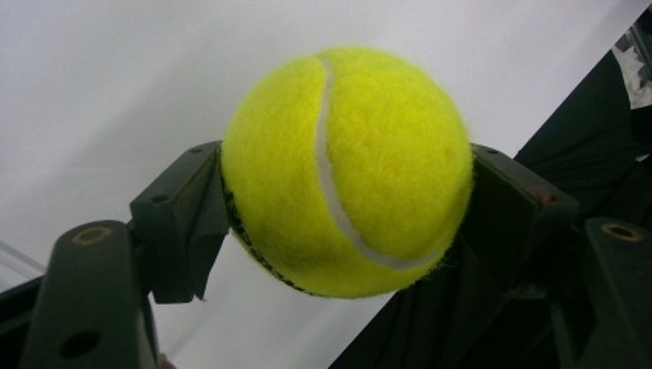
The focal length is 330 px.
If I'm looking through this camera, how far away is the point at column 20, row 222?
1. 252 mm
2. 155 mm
2.
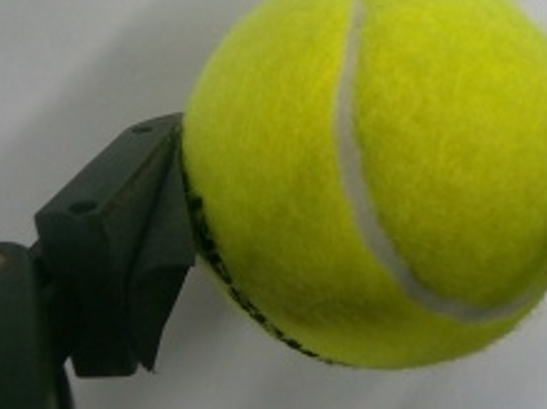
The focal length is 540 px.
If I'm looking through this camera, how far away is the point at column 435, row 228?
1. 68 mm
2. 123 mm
1.
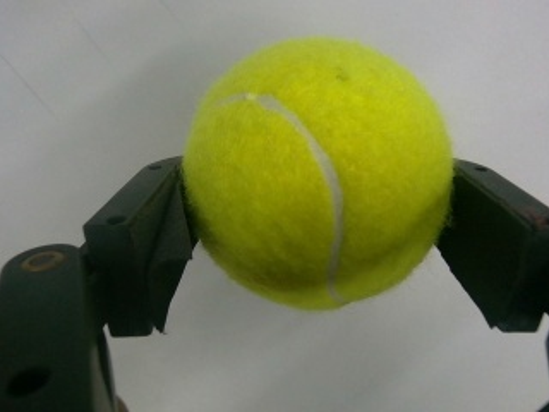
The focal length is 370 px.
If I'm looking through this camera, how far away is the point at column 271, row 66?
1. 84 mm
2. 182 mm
1.
